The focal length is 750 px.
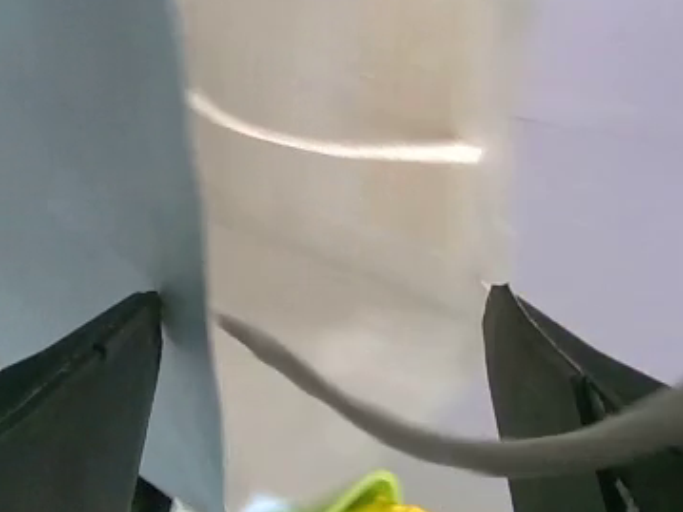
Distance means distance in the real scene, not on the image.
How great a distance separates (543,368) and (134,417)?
0.07m

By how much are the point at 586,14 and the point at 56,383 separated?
824 millimetres

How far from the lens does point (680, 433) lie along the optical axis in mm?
80

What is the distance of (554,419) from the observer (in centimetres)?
10.6

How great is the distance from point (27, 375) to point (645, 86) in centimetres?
77.7

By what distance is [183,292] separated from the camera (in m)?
0.16

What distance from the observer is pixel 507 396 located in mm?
134

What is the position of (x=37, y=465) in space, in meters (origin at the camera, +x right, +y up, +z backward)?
(-0.036, -0.024, -0.088)

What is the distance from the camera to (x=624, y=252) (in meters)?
0.74

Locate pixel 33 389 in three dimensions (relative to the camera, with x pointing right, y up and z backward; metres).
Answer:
(-0.038, -0.016, -0.093)

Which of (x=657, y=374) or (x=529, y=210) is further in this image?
(x=529, y=210)

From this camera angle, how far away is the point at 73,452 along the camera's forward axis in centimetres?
9.9

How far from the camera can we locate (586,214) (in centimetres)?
77.0

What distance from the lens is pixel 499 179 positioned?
0.82 metres

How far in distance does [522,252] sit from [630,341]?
0.14 meters

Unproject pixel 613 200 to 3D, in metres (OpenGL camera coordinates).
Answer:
(0.276, 0.057, -0.758)

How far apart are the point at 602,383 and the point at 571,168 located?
0.73m

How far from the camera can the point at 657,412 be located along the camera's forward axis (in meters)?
0.09

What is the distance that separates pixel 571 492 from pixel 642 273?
686 millimetres
